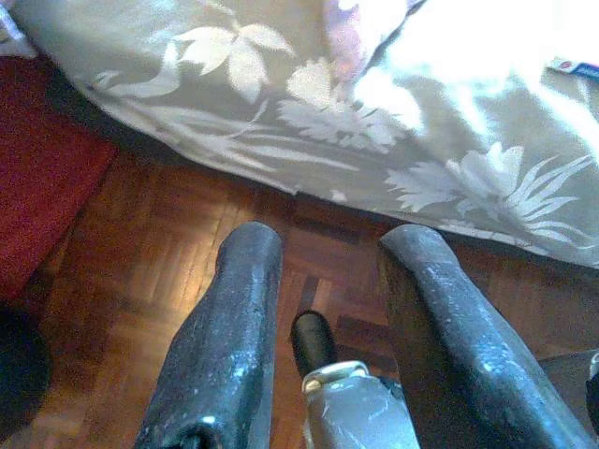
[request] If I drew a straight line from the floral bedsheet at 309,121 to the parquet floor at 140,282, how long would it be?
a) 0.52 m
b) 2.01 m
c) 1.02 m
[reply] a)
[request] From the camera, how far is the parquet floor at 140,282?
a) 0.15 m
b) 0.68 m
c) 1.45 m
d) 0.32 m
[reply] b)
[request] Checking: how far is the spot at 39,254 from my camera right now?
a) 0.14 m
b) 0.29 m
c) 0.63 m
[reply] c)
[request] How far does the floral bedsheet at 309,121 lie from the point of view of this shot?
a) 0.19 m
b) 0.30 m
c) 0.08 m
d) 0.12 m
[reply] b)
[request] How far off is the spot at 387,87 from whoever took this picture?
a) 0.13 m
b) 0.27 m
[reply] b)
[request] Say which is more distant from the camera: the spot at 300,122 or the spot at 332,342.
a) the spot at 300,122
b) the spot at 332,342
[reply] b)
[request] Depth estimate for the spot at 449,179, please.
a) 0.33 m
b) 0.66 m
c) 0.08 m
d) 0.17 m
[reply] a)
